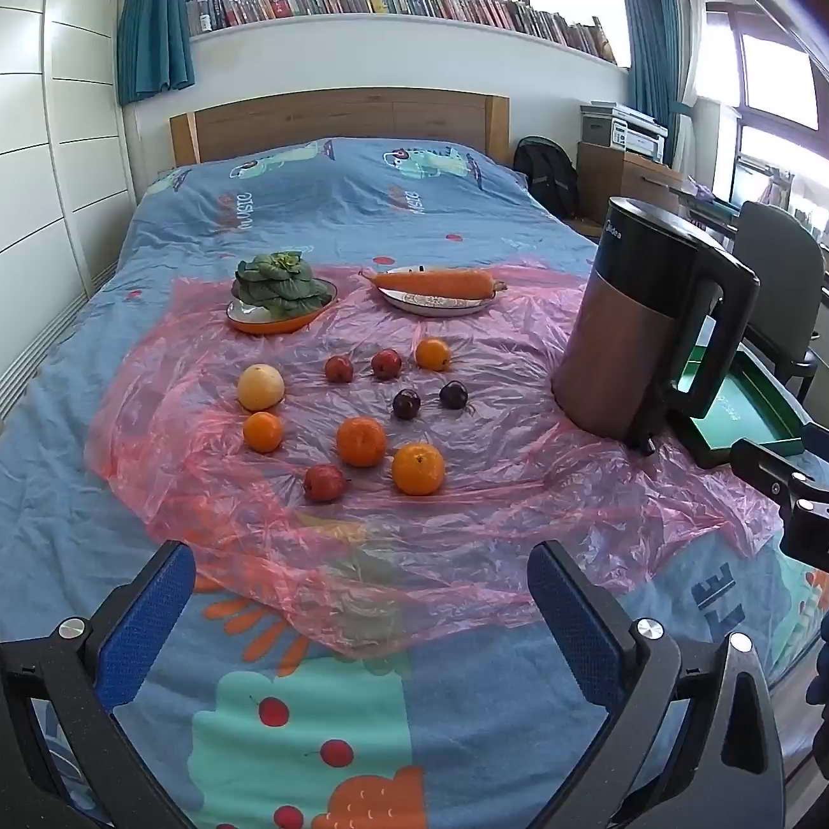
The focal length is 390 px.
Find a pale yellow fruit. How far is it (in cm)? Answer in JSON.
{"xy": [259, 389], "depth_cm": 40.3}
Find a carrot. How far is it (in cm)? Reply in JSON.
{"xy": [453, 283], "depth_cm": 55.3}
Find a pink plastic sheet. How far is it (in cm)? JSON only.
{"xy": [375, 571], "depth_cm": 27.1}
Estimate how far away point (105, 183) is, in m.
1.159
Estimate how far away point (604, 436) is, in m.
0.360
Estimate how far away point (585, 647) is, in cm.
6.7
